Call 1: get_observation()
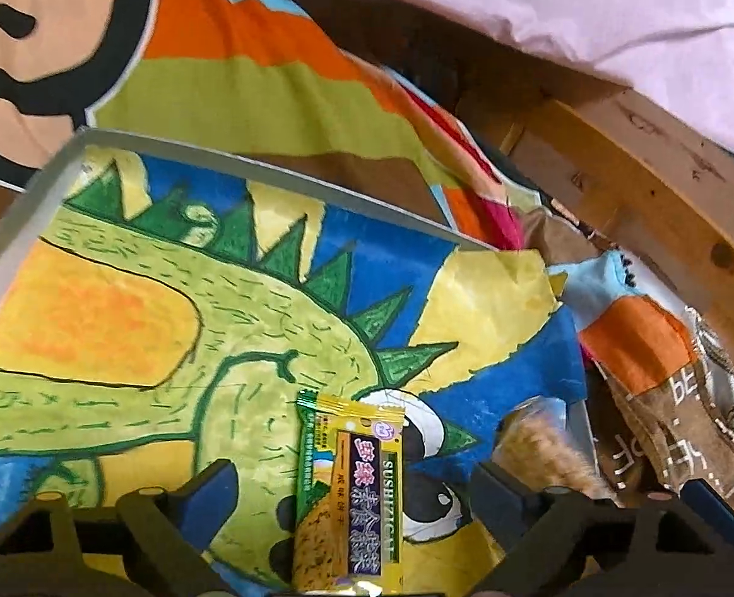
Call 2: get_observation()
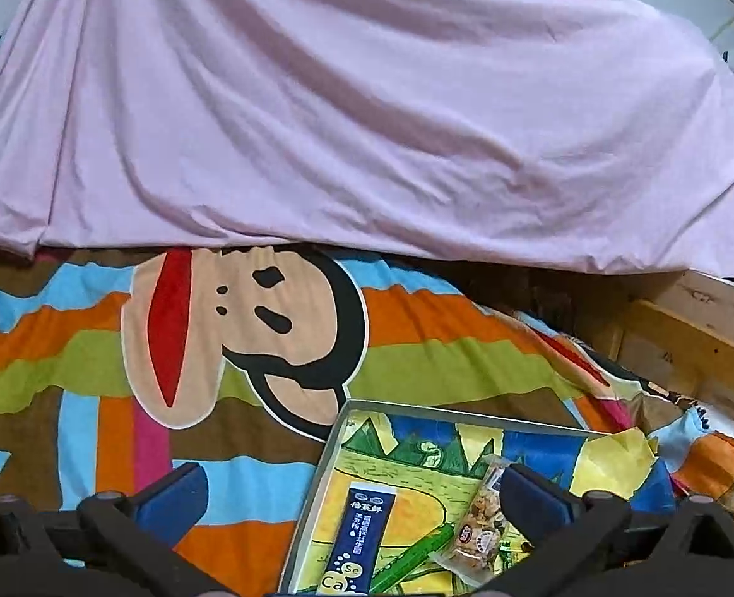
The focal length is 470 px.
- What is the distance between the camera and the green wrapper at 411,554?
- 0.345 m
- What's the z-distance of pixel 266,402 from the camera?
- 0.465 m
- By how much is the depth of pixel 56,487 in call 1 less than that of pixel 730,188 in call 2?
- 0.424 m
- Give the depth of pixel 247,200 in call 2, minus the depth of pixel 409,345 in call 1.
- 0.337 m
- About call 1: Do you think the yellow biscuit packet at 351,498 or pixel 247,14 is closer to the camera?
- The yellow biscuit packet at 351,498
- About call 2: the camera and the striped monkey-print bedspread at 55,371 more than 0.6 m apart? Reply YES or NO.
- NO
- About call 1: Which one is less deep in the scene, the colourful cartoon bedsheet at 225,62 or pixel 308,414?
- Pixel 308,414
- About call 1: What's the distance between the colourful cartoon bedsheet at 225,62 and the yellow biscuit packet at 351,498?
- 0.311 m
